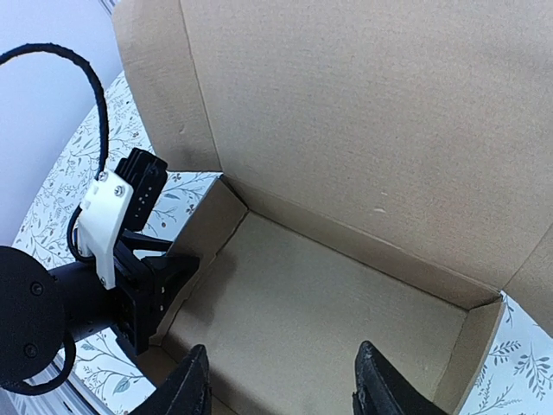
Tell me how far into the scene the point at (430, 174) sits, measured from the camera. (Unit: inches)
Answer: 5.8 in
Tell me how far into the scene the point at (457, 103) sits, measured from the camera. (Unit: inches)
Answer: 4.4 in
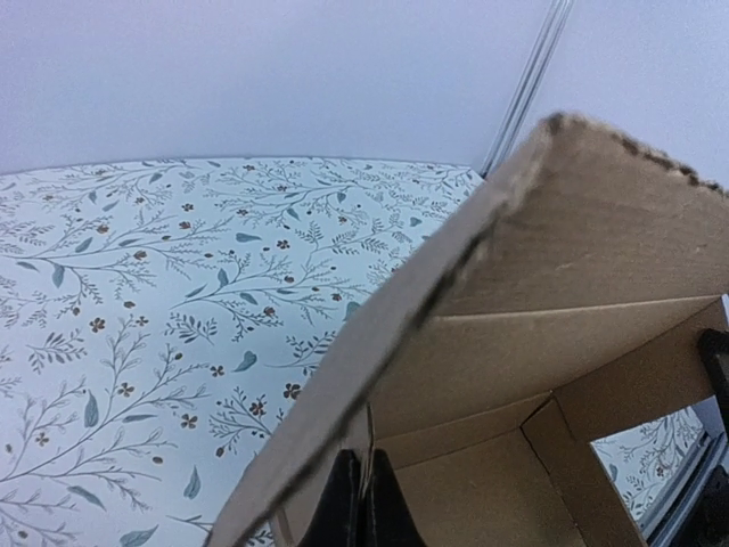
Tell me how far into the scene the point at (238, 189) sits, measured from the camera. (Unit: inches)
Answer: 21.0 in
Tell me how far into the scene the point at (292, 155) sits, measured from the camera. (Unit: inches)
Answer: 25.6 in
